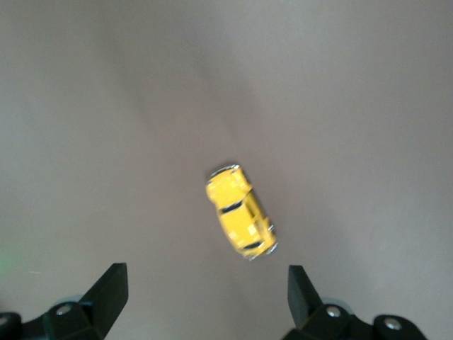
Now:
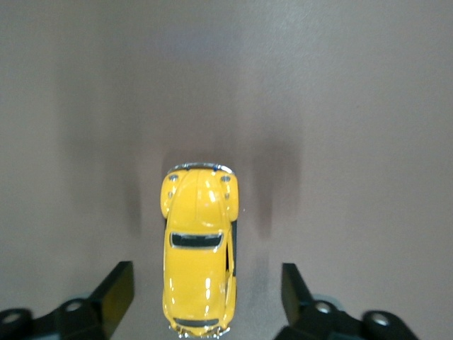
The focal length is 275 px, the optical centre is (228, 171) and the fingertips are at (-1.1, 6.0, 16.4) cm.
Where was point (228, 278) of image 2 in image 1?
[257, 219]
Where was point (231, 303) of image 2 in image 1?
[266, 231]
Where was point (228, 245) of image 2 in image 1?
[248, 203]
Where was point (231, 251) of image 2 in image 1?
[254, 205]
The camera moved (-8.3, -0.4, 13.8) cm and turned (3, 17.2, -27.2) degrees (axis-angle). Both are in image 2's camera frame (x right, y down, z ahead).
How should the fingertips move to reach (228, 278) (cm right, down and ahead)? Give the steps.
Same point in image 1: (257, 219)
Lens distortion: small
Corrected for the turn = (257, 219) rotated by (-3, -17.2, 27.2) degrees = (147, 223)
Parallax in x = 147 - 228 = -81 px
Pixels from centre = 147 - 228 = -81 px
Depth = (focal length × move right - pixels from centre × move ahead) / parallax = (275 × (-8.3) - (-81) × 13.8) / (-81) = (-2282.5 - (-1117.8)) / (-81) = -1164.7 / (-81) = 14.4 cm
Right of the camera = (x - centre x) × depth / focal length = (228 - 228) × 14.4 / 275 = 0.0 cm
Down from the camera = (y - centre y) × depth / focal length = (278 - 171) × 14.4 / 275 = 5.6 cm
From the fingertips = (right, down, depth) - fingertips = (0.0, 5.6, 14.4) - (-1.1, 6.0, 16.4) = (1.1, -0.4, -2.0) cm
Between the fingers? yes
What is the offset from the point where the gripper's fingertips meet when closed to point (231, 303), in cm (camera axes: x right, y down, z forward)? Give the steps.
Same point in image 1: (266, 231)
Lens distortion: small
Corrected for the turn = (266, 231) rotated by (-3, -17.2, 27.2) degrees = (149, 239)
Parallax in x = 149 - 231 = -82 px
Pixels from centre = 149 - 228 = -79 px
Depth = (focal length × move right - pixels from centre × move ahead) / parallax = (275 × (-8.3) - (-79) × 13.8) / (-82) = (-2282.5 - (-1090.2)) / (-82) = -1192.3 / (-82) = 14.5 cm
Right of the camera = (x - centre x) × depth / focal length = (231 - 228) × 14.5 / 275 = 0.2 cm
Down from the camera = (y - centre y) × depth / focal length = (303 - 171) × 14.5 / 275 = 7.0 cm
From the fingertips = (right, down, depth) - fingertips = (0.2, 7.0, 14.5) - (-1.1, 6.0, 16.4) = (1.3, 1.0, -1.9) cm
Between the fingers? yes
